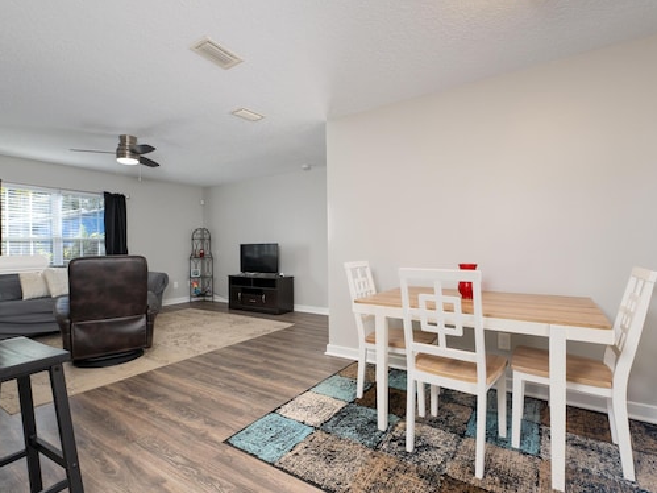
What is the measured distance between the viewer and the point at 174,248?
21.0 ft

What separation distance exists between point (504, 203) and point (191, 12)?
2420mm

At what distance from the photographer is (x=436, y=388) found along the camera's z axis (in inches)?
84.7

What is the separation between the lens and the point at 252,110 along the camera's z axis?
10.1 feet

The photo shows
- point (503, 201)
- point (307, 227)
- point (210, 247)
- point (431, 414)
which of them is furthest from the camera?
point (210, 247)

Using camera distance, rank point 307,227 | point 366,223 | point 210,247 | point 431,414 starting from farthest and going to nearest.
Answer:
point 210,247, point 307,227, point 366,223, point 431,414

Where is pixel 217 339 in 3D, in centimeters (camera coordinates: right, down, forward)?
(-132, 110, 383)

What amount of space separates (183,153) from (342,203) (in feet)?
8.33

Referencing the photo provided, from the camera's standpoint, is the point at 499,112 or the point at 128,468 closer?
the point at 128,468

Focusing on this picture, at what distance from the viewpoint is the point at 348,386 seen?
2558mm

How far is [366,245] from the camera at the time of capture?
10.3 ft

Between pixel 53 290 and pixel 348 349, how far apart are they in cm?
391

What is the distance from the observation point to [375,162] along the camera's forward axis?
10.2 ft

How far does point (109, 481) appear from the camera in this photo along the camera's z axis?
59.8 inches

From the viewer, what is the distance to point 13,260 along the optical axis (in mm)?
832

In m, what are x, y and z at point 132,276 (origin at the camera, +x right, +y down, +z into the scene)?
(-1.86, 0.28, 3.04)

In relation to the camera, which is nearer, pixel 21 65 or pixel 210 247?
pixel 21 65

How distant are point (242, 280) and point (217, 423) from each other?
378 centimetres

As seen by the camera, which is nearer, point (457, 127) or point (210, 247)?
point (457, 127)

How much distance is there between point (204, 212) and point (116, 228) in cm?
187

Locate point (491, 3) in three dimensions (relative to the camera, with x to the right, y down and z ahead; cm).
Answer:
(87, -130, 180)

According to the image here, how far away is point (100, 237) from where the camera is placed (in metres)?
5.38

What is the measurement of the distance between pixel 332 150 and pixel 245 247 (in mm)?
3194
